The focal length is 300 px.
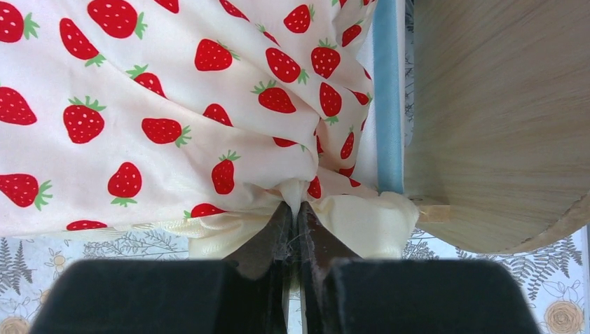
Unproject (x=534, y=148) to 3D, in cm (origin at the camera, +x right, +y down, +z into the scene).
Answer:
(10.5, -0.8, 13.0)

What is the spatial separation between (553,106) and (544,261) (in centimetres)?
29.0

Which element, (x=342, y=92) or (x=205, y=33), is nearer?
(x=205, y=33)

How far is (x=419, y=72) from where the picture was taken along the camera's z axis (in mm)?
268

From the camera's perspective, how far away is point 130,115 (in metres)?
0.13

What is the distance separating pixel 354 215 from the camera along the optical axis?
0.479 feet

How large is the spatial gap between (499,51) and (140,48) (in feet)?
0.57

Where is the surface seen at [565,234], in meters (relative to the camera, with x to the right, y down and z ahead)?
(0.114, 0.029, 0.125)

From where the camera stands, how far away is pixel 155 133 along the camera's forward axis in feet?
0.44

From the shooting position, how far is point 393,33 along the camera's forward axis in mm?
227

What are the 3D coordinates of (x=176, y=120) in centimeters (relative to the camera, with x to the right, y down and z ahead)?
(-5.3, -2.1, 13.6)

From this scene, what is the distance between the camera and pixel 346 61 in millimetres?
171

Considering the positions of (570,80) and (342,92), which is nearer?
(570,80)

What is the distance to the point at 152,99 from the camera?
136 millimetres

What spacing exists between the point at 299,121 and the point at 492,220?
0.12 m

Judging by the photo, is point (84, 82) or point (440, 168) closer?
point (84, 82)

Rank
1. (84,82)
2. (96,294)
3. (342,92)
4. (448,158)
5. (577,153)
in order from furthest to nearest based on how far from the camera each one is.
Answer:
(448,158), (342,92), (84,82), (577,153), (96,294)

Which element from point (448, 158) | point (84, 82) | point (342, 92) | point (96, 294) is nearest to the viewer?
point (96, 294)

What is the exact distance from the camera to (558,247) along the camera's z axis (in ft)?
1.05

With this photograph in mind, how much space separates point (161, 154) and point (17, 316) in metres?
0.38

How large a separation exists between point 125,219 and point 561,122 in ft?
0.61

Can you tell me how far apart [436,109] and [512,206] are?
0.11 m

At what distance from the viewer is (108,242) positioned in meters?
0.34
